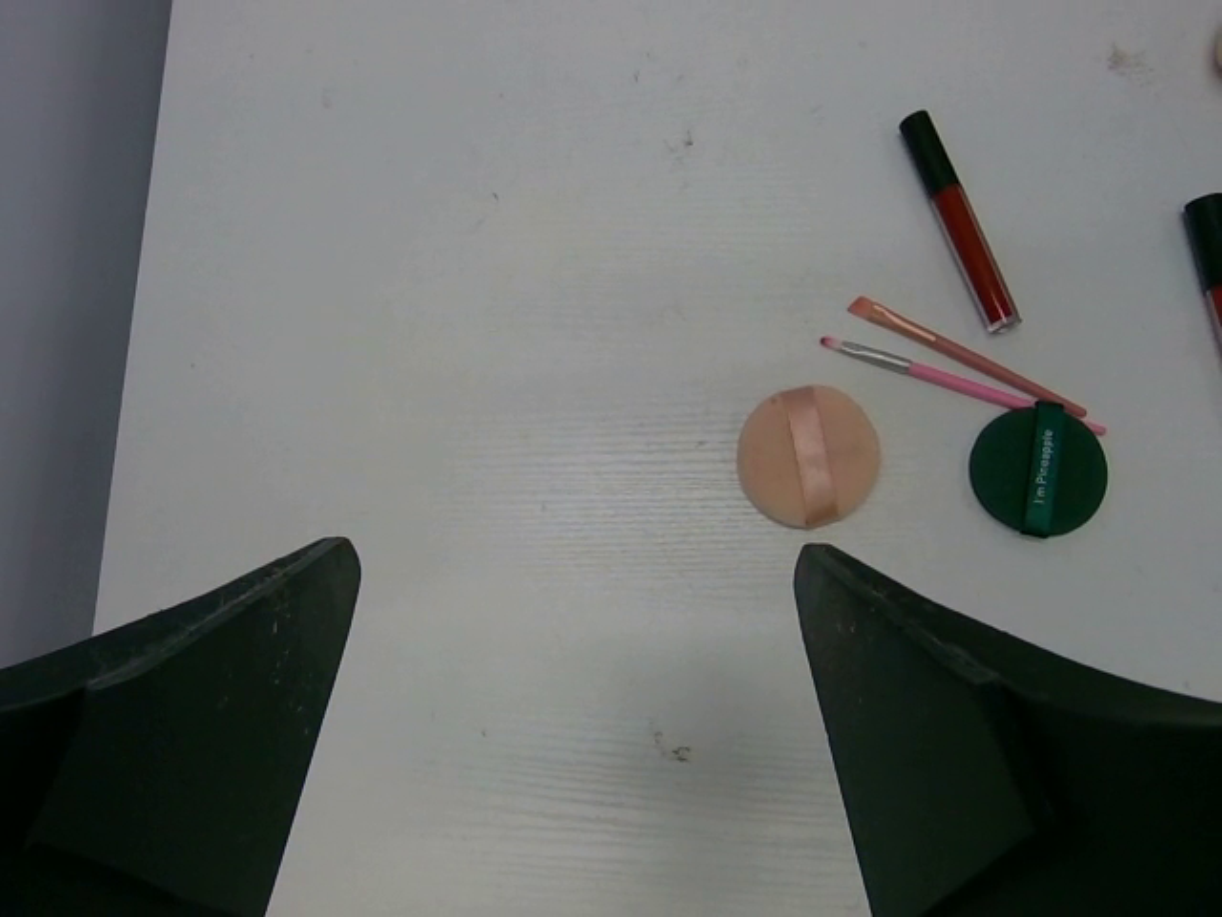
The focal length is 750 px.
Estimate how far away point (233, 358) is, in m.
0.367
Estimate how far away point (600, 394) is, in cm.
33.4
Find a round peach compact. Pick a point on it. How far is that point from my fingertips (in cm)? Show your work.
Where the fingertips would meet: pixel (576, 556), depth ≈ 14.9 cm
Round peach compact: pixel (808, 444), depth ≈ 30.5 cm
Forward = object depth - fingertip depth = 30.5 - 14.9 = 15.6 cm
Right of the fingertips ≈ 8.9 cm
Down from the fingertips ≈ -2.8 cm
Distance = √(forward² + right² + down²) = √(15.6² + 8.9² + (-2.8)²) = 18.2 cm
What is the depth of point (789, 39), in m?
0.349
